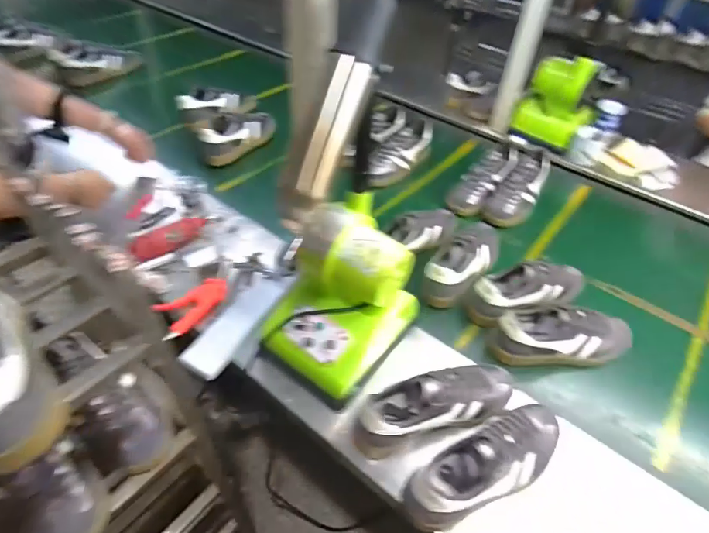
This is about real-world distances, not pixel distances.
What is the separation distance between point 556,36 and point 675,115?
0.643 meters

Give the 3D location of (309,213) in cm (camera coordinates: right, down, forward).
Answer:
(-5.0, -6.0, 49.1)

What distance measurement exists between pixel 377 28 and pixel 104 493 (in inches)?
24.57

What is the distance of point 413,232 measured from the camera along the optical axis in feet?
2.963

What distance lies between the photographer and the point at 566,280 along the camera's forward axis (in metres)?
0.875

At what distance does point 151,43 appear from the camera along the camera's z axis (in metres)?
1.893

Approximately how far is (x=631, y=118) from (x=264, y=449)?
2187mm

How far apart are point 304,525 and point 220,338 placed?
0.726 metres

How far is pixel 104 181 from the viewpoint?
2.772 ft

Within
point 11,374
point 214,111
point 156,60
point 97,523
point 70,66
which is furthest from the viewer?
point 156,60

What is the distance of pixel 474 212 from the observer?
1.073 meters

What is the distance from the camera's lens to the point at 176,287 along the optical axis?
832mm

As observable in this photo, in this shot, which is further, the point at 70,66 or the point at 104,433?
the point at 70,66

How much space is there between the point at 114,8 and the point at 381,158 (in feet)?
5.805

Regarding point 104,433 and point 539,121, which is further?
point 539,121

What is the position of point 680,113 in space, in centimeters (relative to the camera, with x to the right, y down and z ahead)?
(140.1, -65.7, 186.6)

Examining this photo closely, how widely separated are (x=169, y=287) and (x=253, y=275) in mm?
162

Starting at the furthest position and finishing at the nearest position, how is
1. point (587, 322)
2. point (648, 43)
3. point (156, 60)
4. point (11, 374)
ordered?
1. point (156, 60)
2. point (648, 43)
3. point (587, 322)
4. point (11, 374)

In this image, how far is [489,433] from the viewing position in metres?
0.592

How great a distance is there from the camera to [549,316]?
76.8cm

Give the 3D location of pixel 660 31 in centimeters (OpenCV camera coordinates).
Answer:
(116.4, -89.3, 165.1)

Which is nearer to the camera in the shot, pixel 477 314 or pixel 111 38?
pixel 477 314

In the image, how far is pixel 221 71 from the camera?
201.7 centimetres
